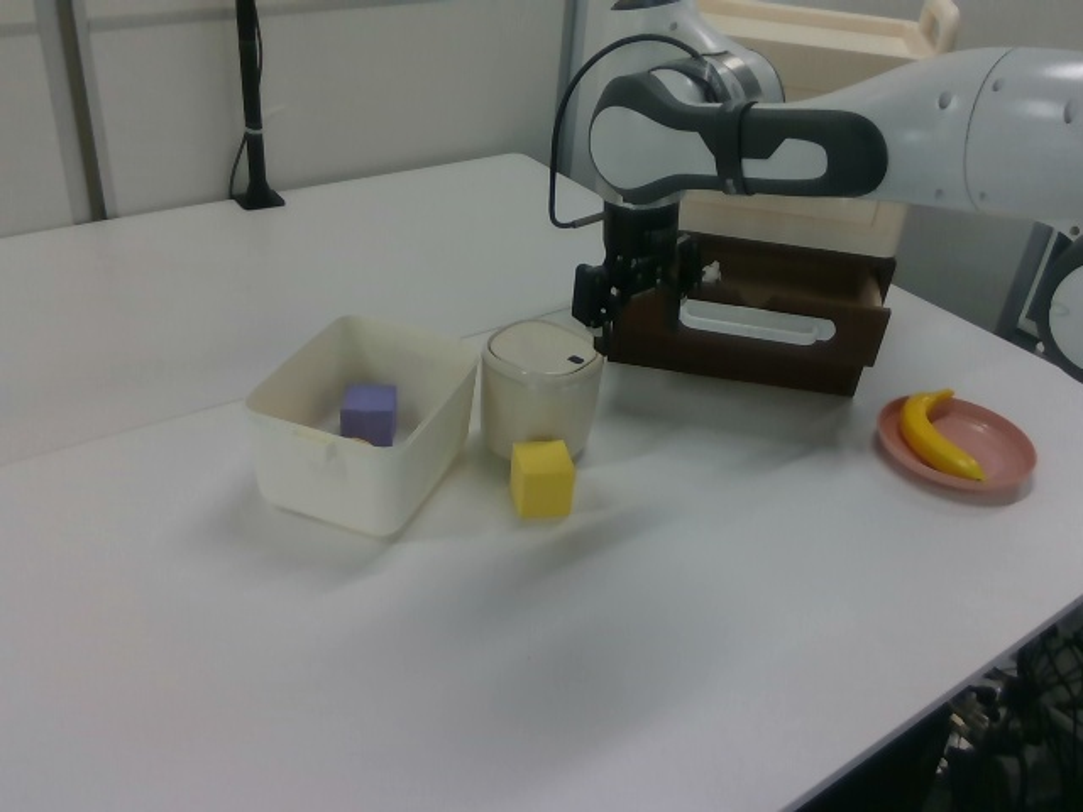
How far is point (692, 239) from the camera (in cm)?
105.0
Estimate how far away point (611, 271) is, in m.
1.012
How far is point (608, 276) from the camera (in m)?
1.032
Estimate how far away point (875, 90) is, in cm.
69.3
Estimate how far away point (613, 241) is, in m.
0.998
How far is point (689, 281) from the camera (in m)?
1.083
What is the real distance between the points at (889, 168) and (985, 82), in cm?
7.7
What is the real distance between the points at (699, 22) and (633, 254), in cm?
22.2
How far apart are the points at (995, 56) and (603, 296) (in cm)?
45.6
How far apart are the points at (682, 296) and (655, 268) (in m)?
0.064
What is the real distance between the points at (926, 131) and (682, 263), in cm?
41.8
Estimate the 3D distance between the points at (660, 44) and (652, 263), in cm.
22.9
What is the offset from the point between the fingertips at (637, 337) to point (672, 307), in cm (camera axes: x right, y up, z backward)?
3.8, 3.2, -0.1
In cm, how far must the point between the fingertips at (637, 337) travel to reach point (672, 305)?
5.1
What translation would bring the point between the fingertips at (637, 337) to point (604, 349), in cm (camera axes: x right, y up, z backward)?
-3.6, -1.4, 3.3
